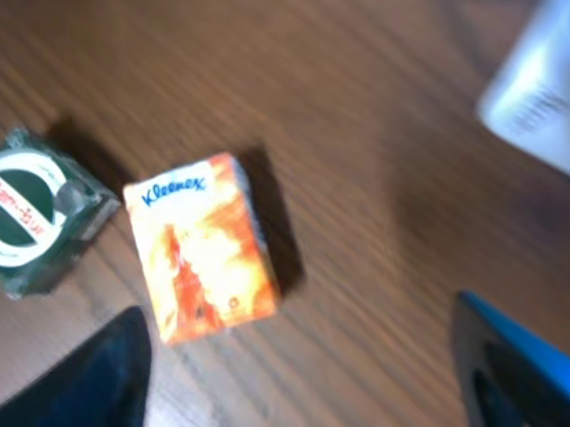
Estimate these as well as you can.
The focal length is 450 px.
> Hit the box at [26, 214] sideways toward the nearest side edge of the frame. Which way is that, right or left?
Left.
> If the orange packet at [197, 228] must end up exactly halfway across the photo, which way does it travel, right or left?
Right.
